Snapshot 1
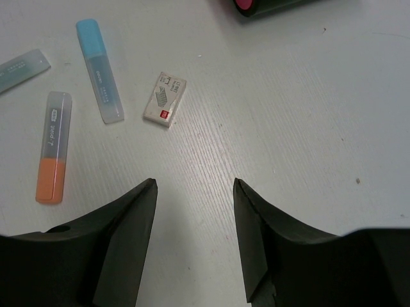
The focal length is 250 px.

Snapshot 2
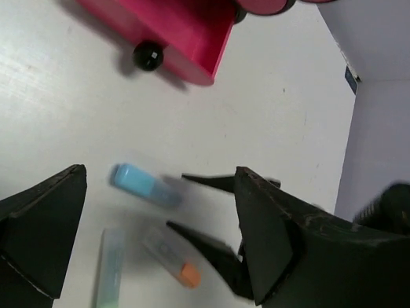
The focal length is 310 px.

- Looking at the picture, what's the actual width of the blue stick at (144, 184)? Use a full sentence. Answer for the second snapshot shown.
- To grasp the blue stick at (144, 184), the gripper must open about 2.4 cm.
